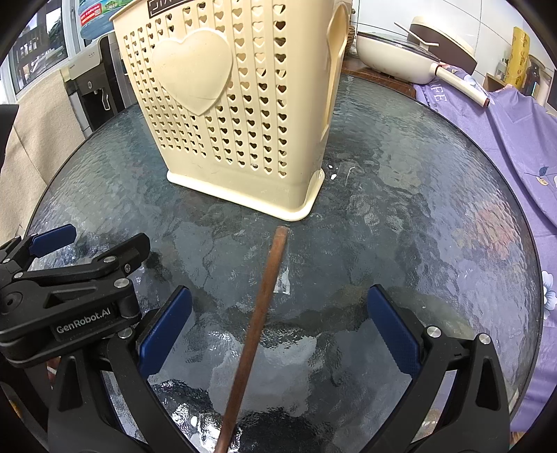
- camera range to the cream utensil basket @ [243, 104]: 8.9 centimetres.
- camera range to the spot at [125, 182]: 18.0 centimetres.
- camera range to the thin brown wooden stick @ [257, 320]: 10.9 centimetres.
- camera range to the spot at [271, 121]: 9.3 centimetres.
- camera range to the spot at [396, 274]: 12.3 centimetres.
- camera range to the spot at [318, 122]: 9.5 centimetres.
